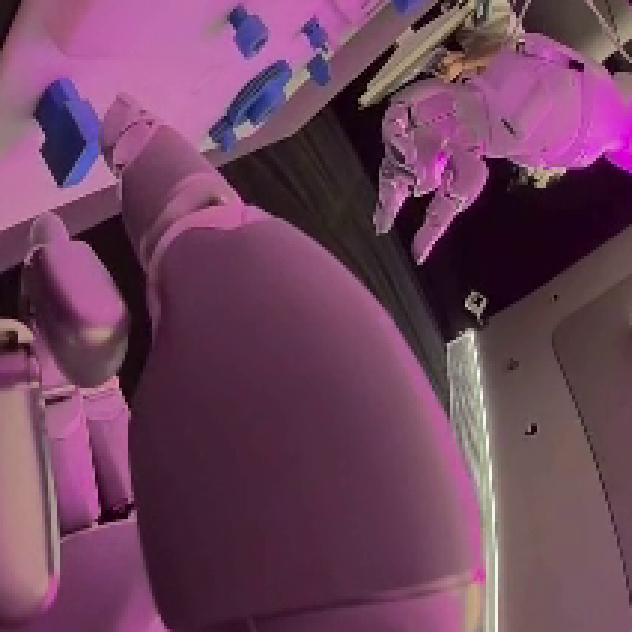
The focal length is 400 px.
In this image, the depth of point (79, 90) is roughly twelve centimetres.
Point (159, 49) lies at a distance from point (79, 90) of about three centimetres.
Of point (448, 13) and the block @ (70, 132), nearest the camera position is the block @ (70, 132).
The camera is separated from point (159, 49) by eleven centimetres.
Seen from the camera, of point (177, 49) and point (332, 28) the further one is point (332, 28).
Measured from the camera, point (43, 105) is ten centimetres away.
